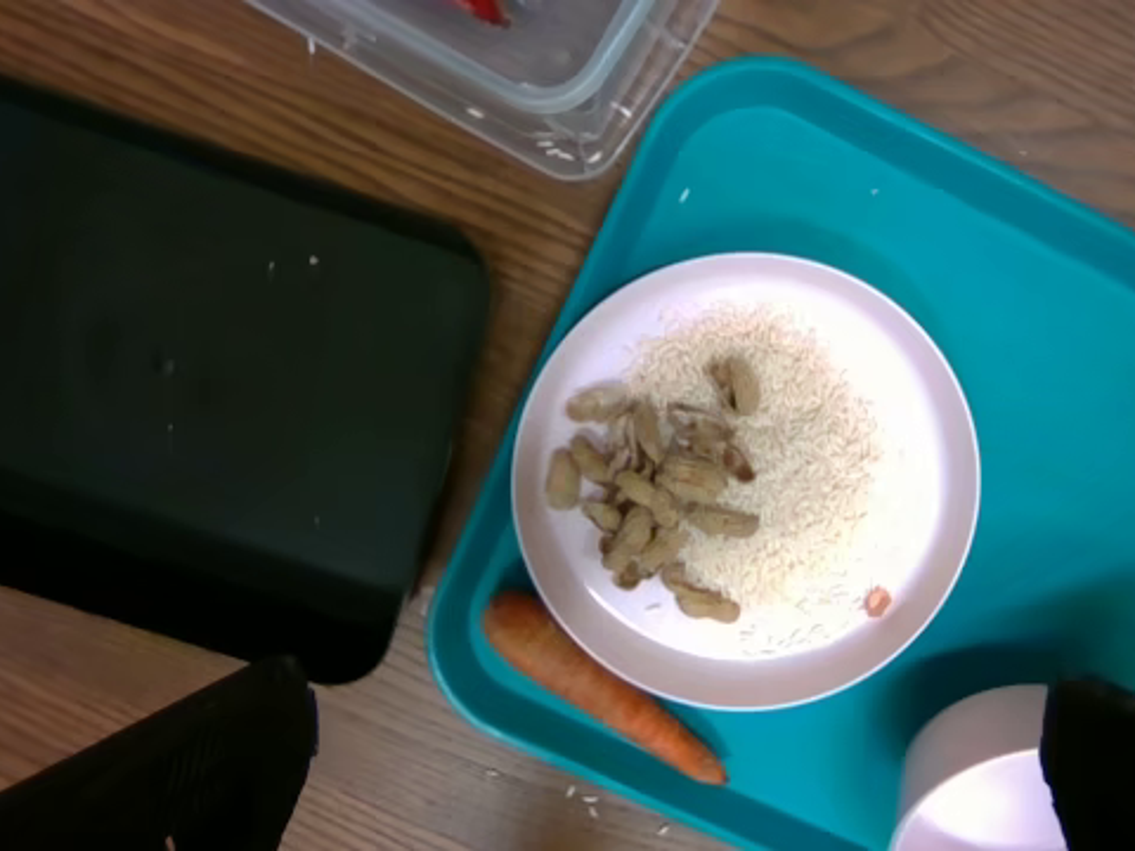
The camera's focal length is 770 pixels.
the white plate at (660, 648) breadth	0.186 m.
